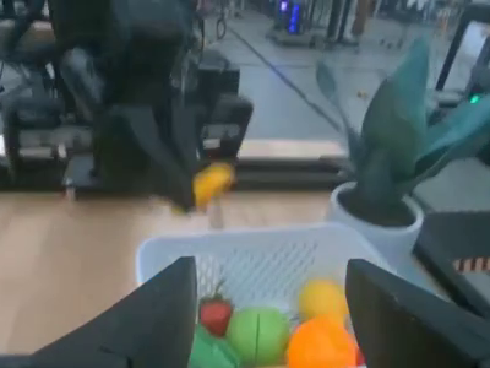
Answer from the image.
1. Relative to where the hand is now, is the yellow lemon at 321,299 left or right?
right
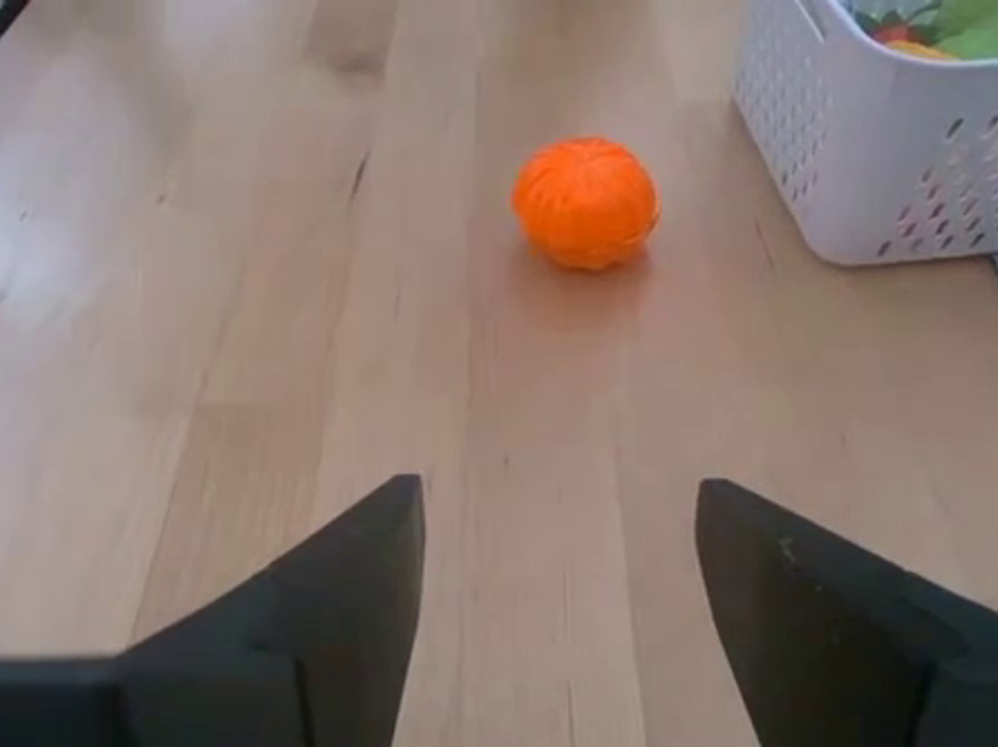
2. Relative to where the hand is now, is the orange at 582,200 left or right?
right
